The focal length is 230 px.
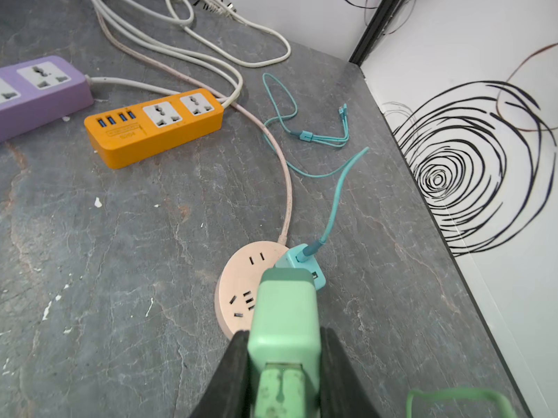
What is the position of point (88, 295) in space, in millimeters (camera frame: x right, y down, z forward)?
(-166, 70, 206)

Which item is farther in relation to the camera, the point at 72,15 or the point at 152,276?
the point at 72,15

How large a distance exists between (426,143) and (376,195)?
0.214m

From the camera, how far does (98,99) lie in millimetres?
304

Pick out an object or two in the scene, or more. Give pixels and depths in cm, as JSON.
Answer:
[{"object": "purple power strip", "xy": [16, 98], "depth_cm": 23.6}, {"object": "orange power strip", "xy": [153, 123], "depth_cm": 28.0}, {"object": "round pink socket hub", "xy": [241, 286], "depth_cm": 22.6}, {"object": "light green plug", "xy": [286, 318], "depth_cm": 8.5}]

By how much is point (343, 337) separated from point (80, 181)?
328mm

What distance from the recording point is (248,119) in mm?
389

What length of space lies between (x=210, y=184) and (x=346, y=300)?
0.722 ft

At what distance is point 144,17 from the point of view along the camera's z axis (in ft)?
1.365

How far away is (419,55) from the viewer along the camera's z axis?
1.798 ft

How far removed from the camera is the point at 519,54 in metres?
0.379

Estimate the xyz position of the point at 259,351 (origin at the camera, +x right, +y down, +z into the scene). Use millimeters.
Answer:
(-6, 44, 77)

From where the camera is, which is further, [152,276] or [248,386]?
[152,276]

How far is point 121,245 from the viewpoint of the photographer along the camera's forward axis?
0.768 feet

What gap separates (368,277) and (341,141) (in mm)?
233

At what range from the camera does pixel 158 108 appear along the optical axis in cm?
29.5

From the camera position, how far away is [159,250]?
24.4 centimetres

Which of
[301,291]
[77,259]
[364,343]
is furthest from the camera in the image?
[364,343]
